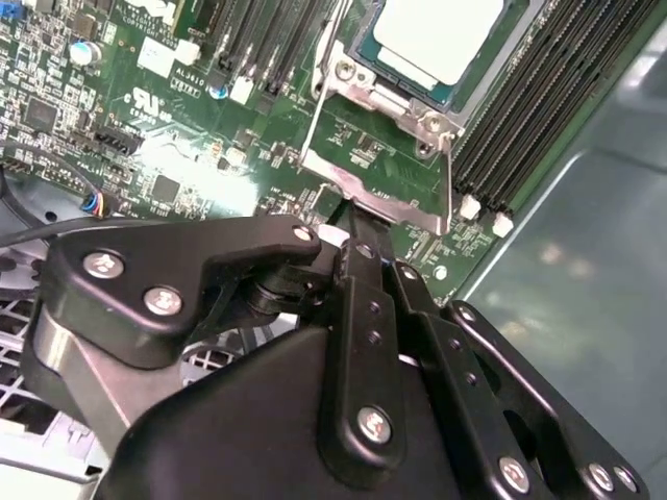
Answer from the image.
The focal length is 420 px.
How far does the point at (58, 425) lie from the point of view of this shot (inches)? 6.5
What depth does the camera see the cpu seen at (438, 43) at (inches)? 6.6
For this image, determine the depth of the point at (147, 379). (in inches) 2.6
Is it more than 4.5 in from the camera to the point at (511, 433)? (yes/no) No.
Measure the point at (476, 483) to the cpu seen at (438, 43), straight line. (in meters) 0.161
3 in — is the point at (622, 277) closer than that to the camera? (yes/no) No.
